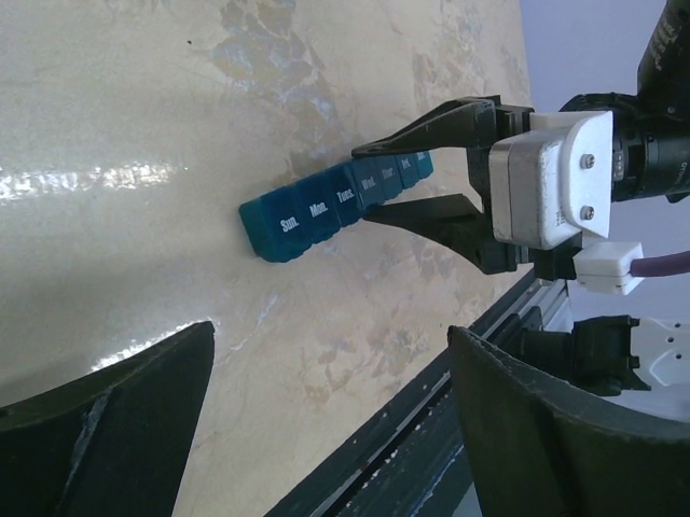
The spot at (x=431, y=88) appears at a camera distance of 43.3 cm.
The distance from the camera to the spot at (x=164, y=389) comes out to 10.7 cm.
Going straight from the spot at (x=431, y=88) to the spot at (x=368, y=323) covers 25.8 cm.
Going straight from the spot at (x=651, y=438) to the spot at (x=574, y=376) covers 52.0 cm.
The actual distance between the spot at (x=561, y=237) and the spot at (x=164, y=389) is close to 14.5 cm.
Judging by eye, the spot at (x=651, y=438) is 4.9 cm from the camera.
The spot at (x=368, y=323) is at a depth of 33.5 cm.
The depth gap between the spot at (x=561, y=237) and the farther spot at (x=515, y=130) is 5.2 cm.
